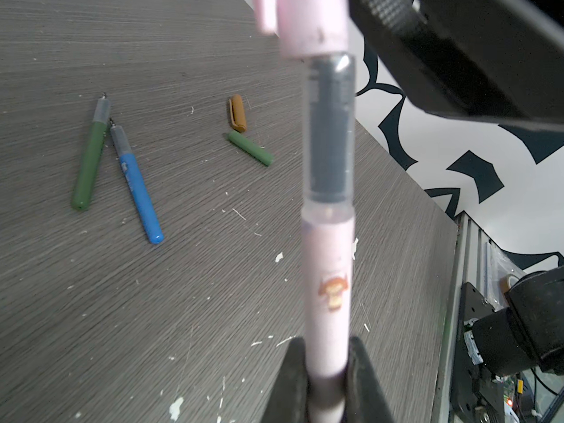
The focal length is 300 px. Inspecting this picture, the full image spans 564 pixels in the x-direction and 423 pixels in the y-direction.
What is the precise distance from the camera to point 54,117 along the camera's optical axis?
0.888ft

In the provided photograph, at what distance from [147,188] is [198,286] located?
0.308 feet

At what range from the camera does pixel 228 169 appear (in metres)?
0.338

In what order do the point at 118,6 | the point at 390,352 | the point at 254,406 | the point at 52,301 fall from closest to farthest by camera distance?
the point at 52,301 < the point at 254,406 < the point at 390,352 < the point at 118,6

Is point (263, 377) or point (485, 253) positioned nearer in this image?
point (263, 377)

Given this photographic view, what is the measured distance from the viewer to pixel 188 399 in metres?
0.210

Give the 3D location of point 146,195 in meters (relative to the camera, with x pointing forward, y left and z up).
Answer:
(0.262, 0.109, 0.013)

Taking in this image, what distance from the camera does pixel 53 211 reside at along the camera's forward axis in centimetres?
23.1

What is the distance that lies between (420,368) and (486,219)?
1.384 feet

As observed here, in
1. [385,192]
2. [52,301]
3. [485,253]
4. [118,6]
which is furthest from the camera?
[485,253]

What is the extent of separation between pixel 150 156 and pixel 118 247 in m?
0.093

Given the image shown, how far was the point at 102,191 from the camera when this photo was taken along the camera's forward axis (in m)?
0.256

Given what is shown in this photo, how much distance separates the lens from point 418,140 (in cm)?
60.4

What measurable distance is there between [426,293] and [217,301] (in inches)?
11.47

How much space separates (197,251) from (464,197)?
575 mm

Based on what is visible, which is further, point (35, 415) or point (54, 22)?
point (54, 22)

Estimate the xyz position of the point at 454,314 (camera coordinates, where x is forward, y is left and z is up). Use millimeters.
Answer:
(396, -241, -134)

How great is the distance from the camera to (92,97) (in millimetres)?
300

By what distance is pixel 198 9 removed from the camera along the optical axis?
1.669 ft

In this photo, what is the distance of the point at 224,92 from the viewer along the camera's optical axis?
412 mm

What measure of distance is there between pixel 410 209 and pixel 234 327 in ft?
1.257

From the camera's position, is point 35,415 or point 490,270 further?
point 490,270

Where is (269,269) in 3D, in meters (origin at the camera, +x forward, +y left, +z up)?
(0.293, 0.010, -0.051)
